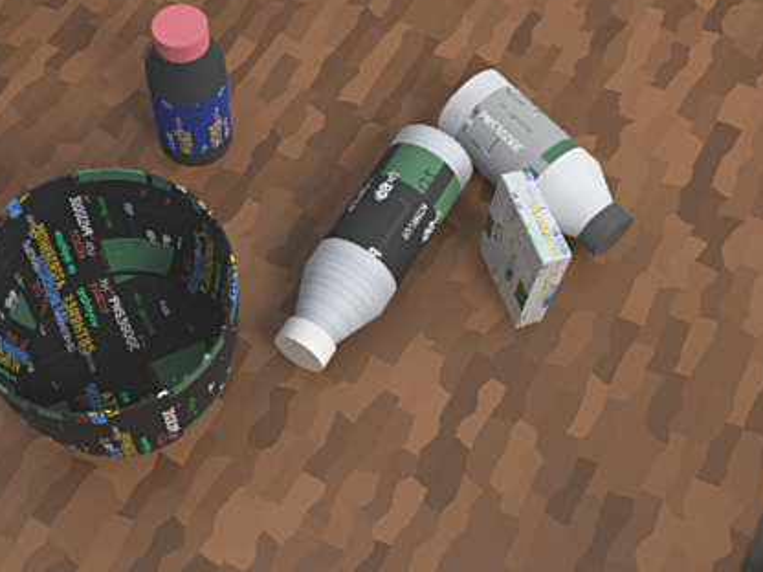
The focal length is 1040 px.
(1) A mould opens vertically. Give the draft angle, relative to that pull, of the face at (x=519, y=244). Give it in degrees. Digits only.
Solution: 0
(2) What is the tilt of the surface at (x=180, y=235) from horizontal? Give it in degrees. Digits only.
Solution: 85
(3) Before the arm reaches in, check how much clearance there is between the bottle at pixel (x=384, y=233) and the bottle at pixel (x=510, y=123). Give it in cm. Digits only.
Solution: 0.9
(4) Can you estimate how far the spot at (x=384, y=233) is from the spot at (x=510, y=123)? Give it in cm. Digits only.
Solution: 10.4
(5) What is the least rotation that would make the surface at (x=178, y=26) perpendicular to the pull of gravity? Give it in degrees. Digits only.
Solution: 0
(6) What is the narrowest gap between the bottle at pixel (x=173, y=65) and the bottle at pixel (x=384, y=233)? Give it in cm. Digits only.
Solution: 9.1
